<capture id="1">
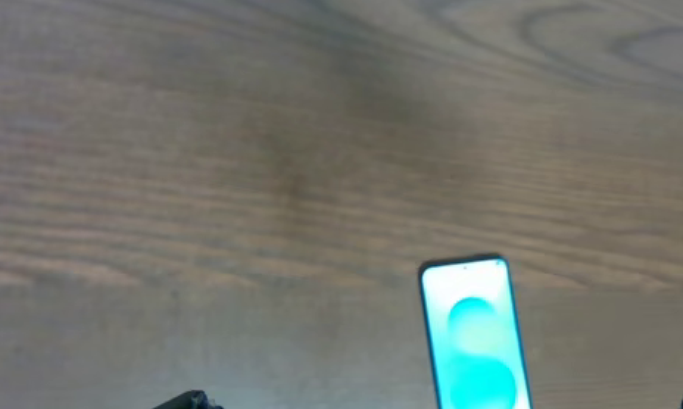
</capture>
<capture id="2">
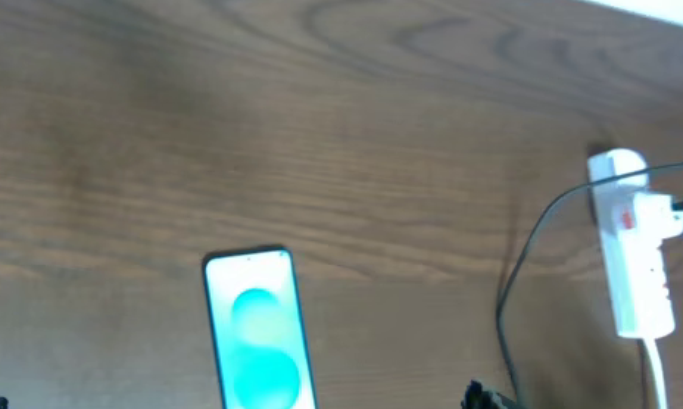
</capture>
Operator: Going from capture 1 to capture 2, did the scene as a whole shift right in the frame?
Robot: No.
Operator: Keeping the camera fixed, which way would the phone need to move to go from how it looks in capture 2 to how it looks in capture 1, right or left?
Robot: Right.
